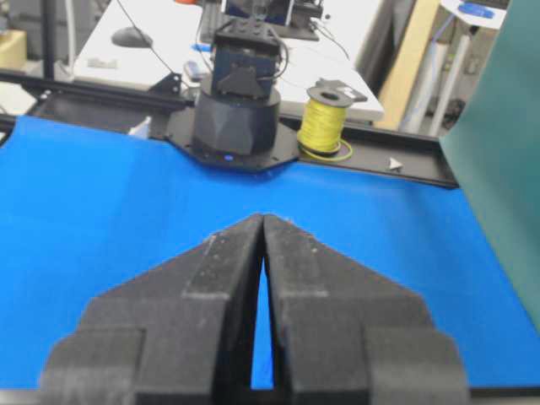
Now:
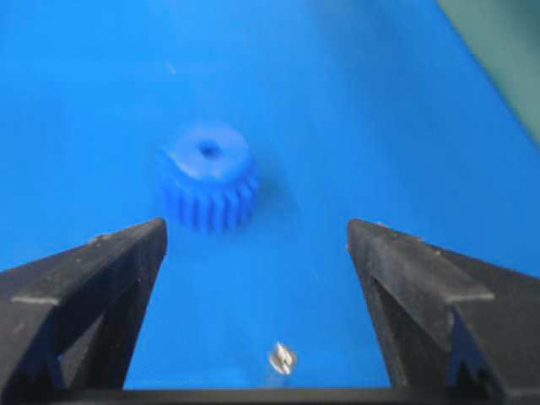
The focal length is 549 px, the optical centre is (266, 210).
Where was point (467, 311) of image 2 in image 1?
on the gripper
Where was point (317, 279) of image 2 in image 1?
out of view
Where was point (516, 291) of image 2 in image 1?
on the gripper
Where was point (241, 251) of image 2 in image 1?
out of view
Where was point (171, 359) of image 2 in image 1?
out of view
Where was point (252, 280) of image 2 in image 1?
out of view
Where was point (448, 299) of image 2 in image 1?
on the gripper
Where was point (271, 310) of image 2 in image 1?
out of view
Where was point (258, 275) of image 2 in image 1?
out of view
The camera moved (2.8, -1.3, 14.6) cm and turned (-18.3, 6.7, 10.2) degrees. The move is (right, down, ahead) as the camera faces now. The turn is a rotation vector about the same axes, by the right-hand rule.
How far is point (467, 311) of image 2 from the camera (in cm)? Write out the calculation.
Same point in image 1: it moves with the camera, so can't triangulate
Estimated depth ≈ 8.4 cm
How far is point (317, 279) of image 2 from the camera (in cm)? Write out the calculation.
Same point in image 1: out of view, so can't triangulate
Estimated depth ≈ 33.2 cm
